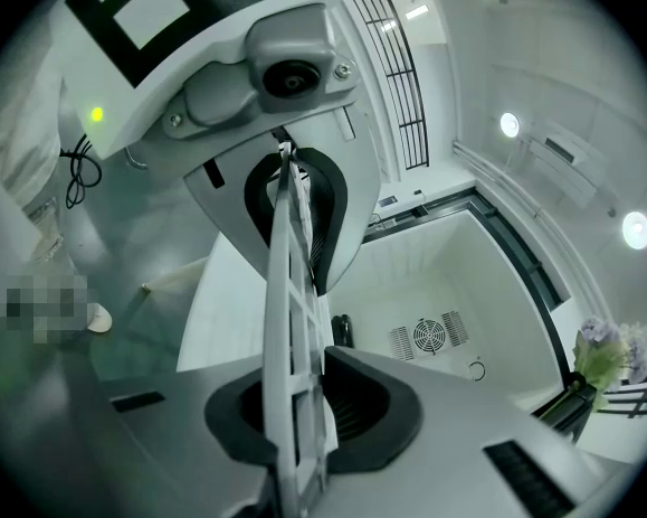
Euclidean distance the fan grille at pixel (430,337) to the point at (314,167): 46.3 cm
depth of the point at (353,126): 6.6 cm
the point at (456,154) z distance from camera: 379.4 cm
